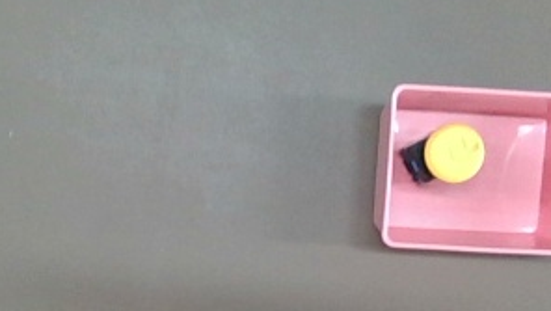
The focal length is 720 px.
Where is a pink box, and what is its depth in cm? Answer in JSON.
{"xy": [531, 200], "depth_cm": 55.6}
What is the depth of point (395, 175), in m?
0.55
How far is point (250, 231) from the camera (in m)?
0.56
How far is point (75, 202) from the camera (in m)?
0.55
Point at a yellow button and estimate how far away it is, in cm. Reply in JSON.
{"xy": [456, 149], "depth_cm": 47.4}
